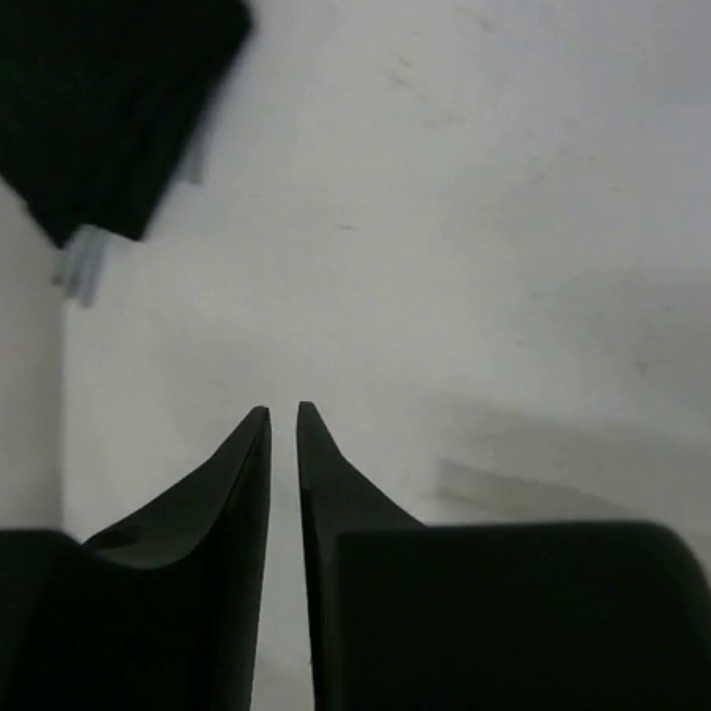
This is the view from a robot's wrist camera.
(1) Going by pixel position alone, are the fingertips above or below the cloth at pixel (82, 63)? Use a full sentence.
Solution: In the photo, the fingertips are below the cloth at pixel (82, 63).
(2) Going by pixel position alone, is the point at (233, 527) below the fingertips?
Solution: Yes.
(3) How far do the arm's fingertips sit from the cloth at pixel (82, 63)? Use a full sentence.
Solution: Right now, the cloth at pixel (82, 63) is 12.0 in from the gripper tips.
